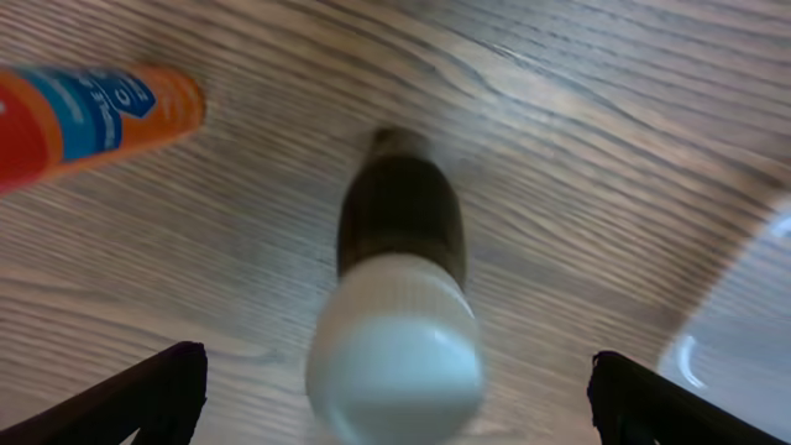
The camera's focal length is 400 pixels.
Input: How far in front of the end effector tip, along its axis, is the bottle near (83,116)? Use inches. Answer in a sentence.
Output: Ignoring sideways offset, the bottle near (83,116) is ahead of the fingertips along the tool axis by 1.2 inches.
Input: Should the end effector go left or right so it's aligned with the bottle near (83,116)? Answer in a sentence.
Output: From the hand's current position, the bottle near (83,116) is to the left.
